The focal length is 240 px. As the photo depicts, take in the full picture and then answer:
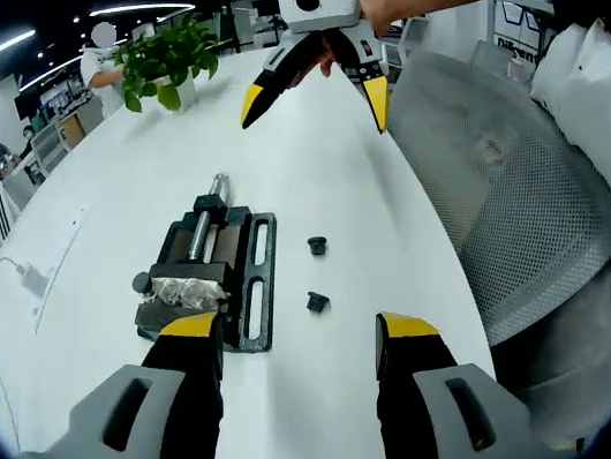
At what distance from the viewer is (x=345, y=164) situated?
33.0cm

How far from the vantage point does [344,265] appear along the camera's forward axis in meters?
0.226

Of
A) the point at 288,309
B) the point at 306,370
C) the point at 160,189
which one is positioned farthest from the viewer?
the point at 160,189

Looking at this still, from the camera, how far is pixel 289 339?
18.4 cm

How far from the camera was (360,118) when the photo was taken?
429mm

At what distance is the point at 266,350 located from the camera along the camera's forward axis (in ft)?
0.581

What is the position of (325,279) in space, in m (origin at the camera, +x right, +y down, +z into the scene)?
(0.018, 0.046, 0.218)

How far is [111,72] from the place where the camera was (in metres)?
0.811

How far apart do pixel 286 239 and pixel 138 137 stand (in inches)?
23.06

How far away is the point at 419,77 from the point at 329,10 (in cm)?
23.0

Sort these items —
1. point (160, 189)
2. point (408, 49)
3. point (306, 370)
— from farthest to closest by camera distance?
point (408, 49) → point (160, 189) → point (306, 370)

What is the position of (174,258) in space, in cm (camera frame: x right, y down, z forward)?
(-12.9, 3.1, 21.6)

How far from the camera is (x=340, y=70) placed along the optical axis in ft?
2.325

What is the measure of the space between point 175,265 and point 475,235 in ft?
0.997

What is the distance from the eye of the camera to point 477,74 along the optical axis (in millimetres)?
222

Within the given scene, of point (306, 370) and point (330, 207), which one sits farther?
point (330, 207)

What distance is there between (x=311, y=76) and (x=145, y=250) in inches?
27.63

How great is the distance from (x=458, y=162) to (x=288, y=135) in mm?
281

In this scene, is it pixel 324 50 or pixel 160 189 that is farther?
pixel 160 189

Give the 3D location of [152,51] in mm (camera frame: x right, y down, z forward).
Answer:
(-415, -481, 432)

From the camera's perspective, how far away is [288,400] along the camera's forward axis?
0.150 m

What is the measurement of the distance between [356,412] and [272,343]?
8.9 cm

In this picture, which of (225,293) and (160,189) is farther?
(160,189)
